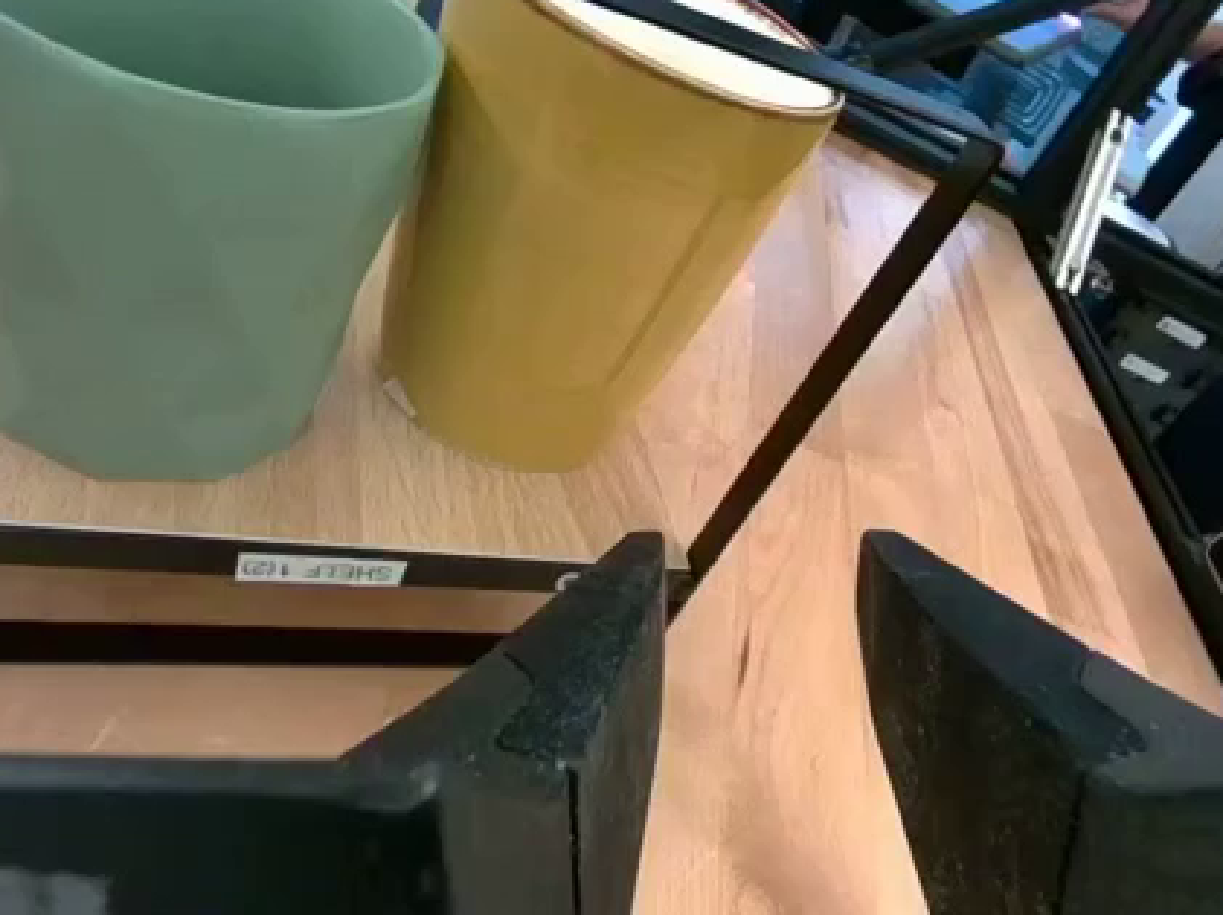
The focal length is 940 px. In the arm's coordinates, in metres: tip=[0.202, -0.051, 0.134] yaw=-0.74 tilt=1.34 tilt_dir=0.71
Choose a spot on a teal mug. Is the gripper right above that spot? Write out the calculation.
Teal mug: at (169, 190)
Spot straight below the gripper: below the picture
Offset right in the picture ~ -0.092 m
Offset up in the picture ~ 0.071 m
Picture right, in the arm's axes = (cos(yaw), sin(yaw)) = (cos(-0.74), sin(-0.74)) = (0.738, -0.674)
Picture up, in the arm's axes = (-sin(yaw), cos(yaw)) = (0.674, 0.738)
Move = offset right * picture right + offset up * picture up = -0.092 * (0.738, -0.674) + 0.071 * (0.674, 0.738) = (-0.020, 0.114) m
New position = tip + move = (0.202, -0.051) + (-0.020, 0.114) = (0.182, 0.063) m
Distance to move = sqrt((-0.020)**2 + 0.114**2) = 0.116 m
Lined up (within 0.02 m)? 0.116 >= 0.02, so no
